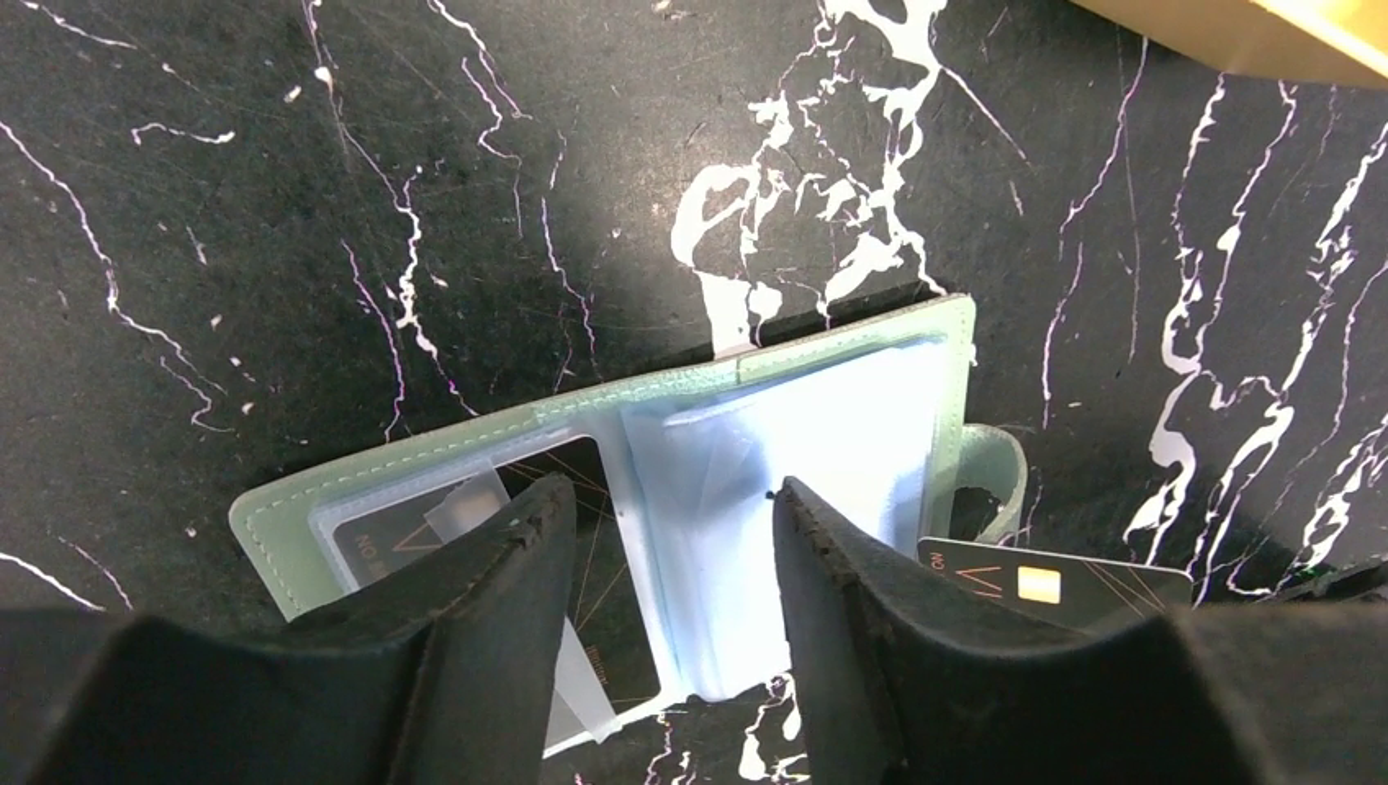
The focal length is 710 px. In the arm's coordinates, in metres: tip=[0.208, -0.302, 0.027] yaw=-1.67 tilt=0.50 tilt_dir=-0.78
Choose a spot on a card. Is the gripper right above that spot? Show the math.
Card: at (1090, 596)
Spot straight below the gripper: (666, 477)
Error right in the picture: about 0.082 m
Error up in the picture: about -0.022 m
Picture right, in the arm's axes = (cos(yaw), sin(yaw)) = (cos(-1.67), sin(-1.67)) = (-0.099, -0.995)
Picture up, in the arm's axes = (-sin(yaw), cos(yaw)) = (0.995, -0.099)
Move = error right * picture right + error up * picture up = 0.082 * (-0.099, -0.995) + (-0.022) * (0.995, -0.099) = (-0.030, -0.079) m
Target = tip + move = (0.208, -0.302) + (-0.030, -0.079) = (0.178, -0.381) m
Length of the move = sqrt((-0.030)^2 + (-0.079)^2) = 0.085 m
Lined up (within 0.02 m)? 0.085 >= 0.02, so no
